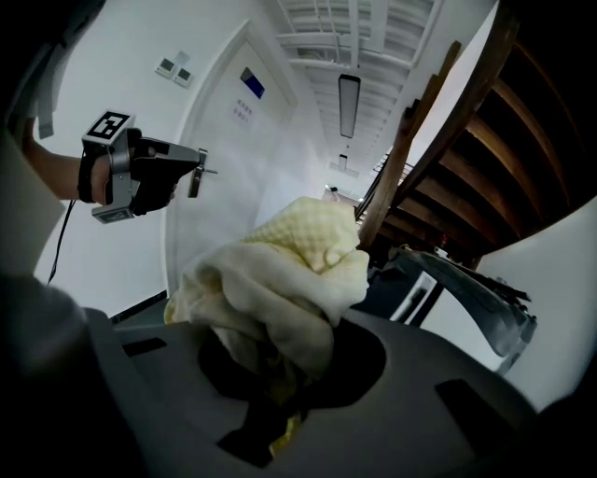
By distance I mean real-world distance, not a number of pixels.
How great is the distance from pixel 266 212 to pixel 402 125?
186.7cm

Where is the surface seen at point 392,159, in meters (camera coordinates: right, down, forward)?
(0.845, -0.706, 1.033)

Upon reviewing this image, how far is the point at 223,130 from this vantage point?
0.761 meters

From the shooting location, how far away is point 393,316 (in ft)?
1.468

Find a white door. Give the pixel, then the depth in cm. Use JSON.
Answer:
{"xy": [234, 132], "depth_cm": 85.0}

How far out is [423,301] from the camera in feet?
1.159

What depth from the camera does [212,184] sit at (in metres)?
0.916

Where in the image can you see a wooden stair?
[494, 141]

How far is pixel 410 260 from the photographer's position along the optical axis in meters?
0.482

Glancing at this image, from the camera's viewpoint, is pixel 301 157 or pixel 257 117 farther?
pixel 301 157

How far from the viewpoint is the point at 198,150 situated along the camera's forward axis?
68.4cm

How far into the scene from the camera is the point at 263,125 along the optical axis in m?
1.067

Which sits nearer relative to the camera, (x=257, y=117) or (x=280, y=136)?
(x=257, y=117)

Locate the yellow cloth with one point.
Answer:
(291, 266)

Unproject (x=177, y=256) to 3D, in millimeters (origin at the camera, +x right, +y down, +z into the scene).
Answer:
(-912, 144, 854)

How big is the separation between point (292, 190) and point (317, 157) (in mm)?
1187

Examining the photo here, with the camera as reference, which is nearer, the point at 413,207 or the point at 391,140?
the point at 413,207

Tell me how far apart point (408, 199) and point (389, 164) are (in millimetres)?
359

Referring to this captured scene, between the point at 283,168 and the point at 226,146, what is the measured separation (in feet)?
3.327

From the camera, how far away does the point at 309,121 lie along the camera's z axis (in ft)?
5.774
